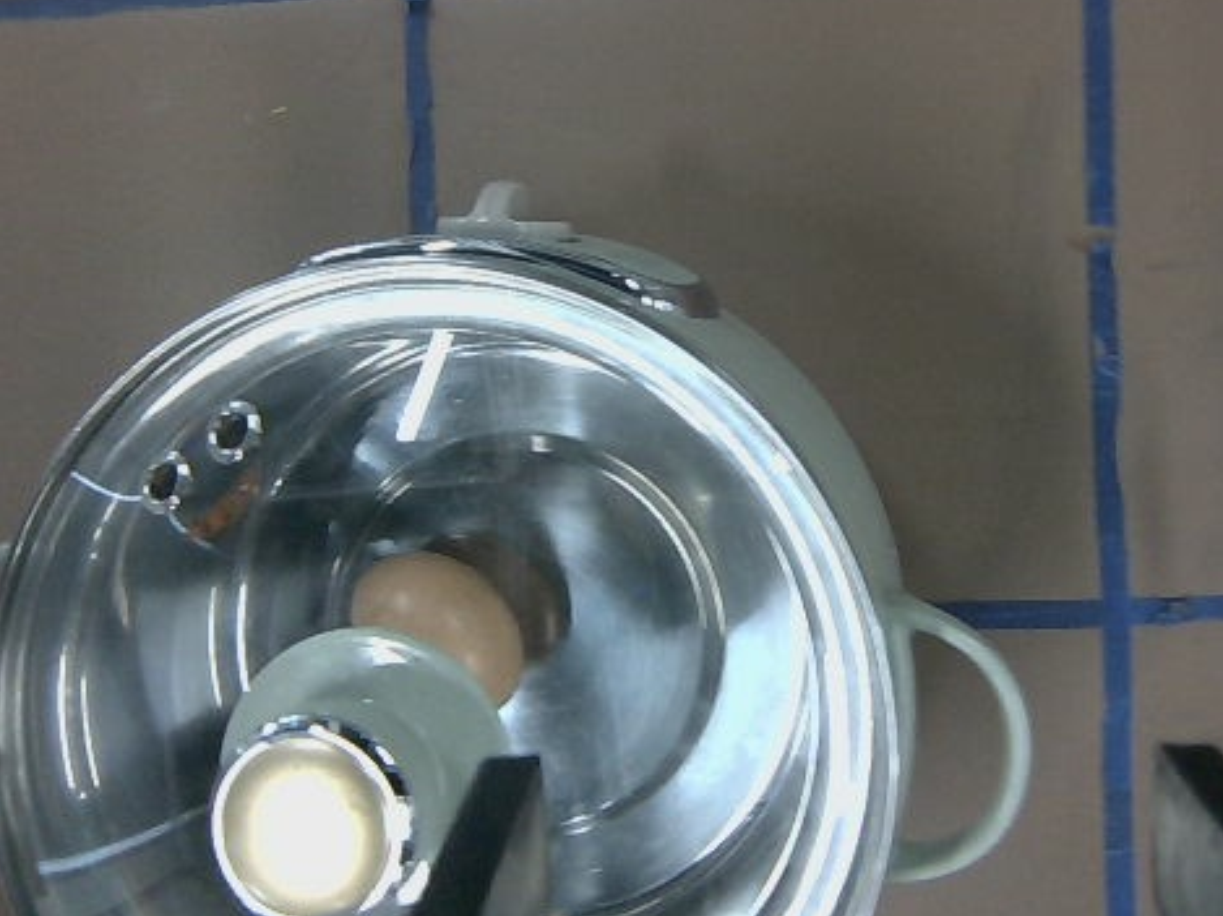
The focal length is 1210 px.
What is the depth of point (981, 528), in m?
0.42
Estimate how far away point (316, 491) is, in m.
0.39
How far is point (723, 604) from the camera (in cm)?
39.3
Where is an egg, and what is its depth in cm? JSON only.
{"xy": [431, 598], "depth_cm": 36.5}
